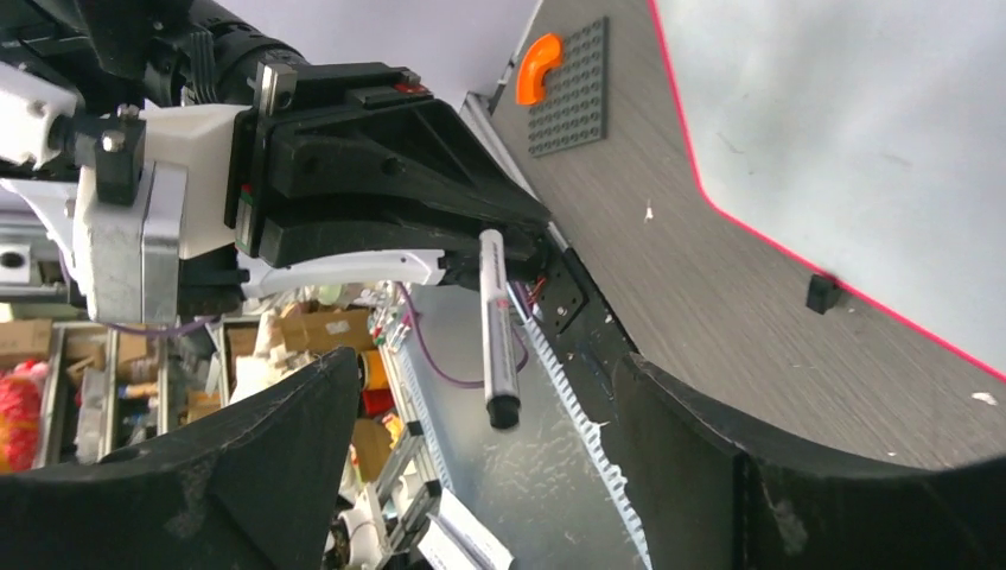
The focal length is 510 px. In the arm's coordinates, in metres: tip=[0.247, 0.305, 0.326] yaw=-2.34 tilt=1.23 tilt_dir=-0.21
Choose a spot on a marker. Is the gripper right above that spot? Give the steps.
Marker: pixel (497, 359)
Going straight down, the gripper lands at: (506, 352)
Offset right in the image ≈ -0.004 m
Offset up in the image ≈ -0.002 m
Image right, in the arm's axes = (cos(yaw), sin(yaw)) = (cos(-2.34), sin(-2.34)) = (-0.696, -0.718)
Image up, in the arm's axes = (-sin(yaw), cos(yaw)) = (0.718, -0.696)
Move = offset right · image right + offset up · image up = -0.004 · (-0.696, -0.718) + (-0.002) · (0.718, -0.696) = (0.001, 0.004) m
New position = tip + move = (0.247, 0.305) + (0.001, 0.004) = (0.248, 0.309) m
Distance to move = √(0.001² + 0.004²) = 0.004 m
Lined up (within 0.02 m)? 0.004 < 0.02, so yes
